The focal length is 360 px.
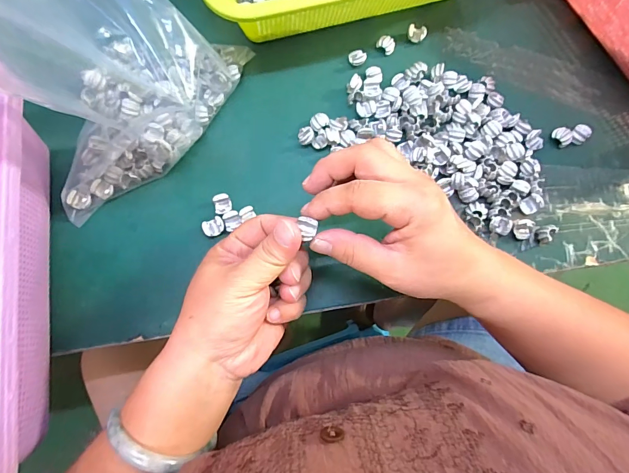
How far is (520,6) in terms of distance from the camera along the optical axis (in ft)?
1.185

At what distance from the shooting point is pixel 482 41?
1.157 feet

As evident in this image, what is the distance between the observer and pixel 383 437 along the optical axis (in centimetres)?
18.1

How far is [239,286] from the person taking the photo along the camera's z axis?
211 millimetres

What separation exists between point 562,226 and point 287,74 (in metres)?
0.283

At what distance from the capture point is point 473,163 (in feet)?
1.018

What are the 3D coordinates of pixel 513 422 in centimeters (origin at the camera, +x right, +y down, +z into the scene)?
(9.4, 8.8, 17.2)

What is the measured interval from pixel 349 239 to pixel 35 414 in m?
0.248

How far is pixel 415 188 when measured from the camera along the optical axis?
205 mm

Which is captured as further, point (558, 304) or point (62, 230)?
point (62, 230)

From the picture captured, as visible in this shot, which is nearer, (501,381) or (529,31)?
(501,381)

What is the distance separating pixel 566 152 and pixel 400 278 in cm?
23.0

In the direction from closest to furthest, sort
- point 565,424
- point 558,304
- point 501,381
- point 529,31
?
point 565,424 < point 501,381 < point 558,304 < point 529,31

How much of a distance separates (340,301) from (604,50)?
34.6cm

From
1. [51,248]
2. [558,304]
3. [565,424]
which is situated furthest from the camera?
[51,248]

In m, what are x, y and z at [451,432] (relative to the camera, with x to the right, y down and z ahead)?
(0.066, 0.094, 0.175)

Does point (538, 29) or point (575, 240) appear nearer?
point (575, 240)

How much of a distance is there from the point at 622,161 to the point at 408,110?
196 millimetres

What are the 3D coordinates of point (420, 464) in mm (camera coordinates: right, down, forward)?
(49, 105, 167)

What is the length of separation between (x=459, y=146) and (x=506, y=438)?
8.98 inches

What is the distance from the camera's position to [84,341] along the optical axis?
290 mm

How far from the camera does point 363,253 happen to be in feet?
0.718

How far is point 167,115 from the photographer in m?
0.318
